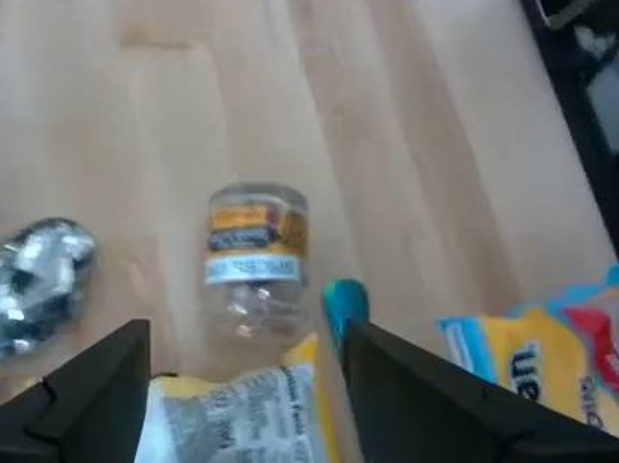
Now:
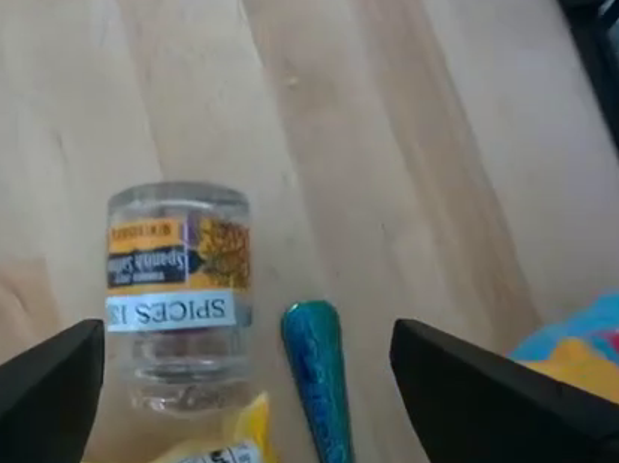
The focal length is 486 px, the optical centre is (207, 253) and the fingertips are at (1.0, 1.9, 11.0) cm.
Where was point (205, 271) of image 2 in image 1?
[281, 242]
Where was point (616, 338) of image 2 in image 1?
[569, 311]
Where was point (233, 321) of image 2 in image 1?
[298, 278]
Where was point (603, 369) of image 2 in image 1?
[555, 328]
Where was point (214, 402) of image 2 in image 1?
[282, 333]
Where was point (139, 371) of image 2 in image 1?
[230, 307]
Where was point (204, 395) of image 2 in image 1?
[276, 326]
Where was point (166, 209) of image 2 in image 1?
[252, 201]
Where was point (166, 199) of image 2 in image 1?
[253, 193]
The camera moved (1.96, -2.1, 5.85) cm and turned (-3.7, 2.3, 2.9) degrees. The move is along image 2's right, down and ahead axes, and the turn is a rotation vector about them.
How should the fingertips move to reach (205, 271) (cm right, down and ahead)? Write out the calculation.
Same point in image 1: (281, 242)
Lens distortion: small
Without the rotation = (281, 242) rotated by (3.7, -2.3, -2.9) degrees = (260, 207)
Disparity in y = 207 − 271 = -64 px
Pixels from centre = 207 − 253 = -46 px
Depth = (focal length × move down − pixels from centre × move ahead) / disparity = (486 × (-2.1) − (-46) × 5.85) / (-64) = (-1020.6 − (-269.1)) / (-64) = -751.5 / (-64) = 11.7 cm
Right of the camera = (x − centre x) × depth / focal length = (205 − 207) × 11.7 / 486 = 0.0 cm
Down from the camera = (y − centre y) × depth / focal length = (271 − 253) × 11.7 / 486 = 0.4 cm
From the fingertips = (right, down, depth) − fingertips = (0.0, 0.4, 11.7) − (1.0, 1.9, 11.0) = (-1.0, -1.5, 0.7) cm
Between the fingers? maybe
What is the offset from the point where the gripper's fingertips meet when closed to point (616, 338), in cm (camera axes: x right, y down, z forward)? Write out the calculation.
Same point in image 1: (569, 311)
Lens distortion: small
Without the rotation = (569, 311) rotated by (3.7, -2.3, -2.9) degrees = (540, 261)
Disparity in y = 261 − 338 = -77 px
Pixels from centre = 261 − 253 = 8 px
Depth = (focal length × move down − pixels from centre × move ahead) / disparity = (486 × (-2.1) − 8 × 5.85) / (-77) = (-1020.6 − 46.8) / (-77) = -1067.4 / (-77) = 13.9 cm
Right of the camera ≈ 11.9 cm
Down from the camera ≈ 2.5 cm
From the fingertips = (right, down, depth) − fingertips = (11.9, 2.5, 13.9) − (1.0, 1.9, 11.0) = (10.9, 0.6, 2.9) cm
Between the fingers? no
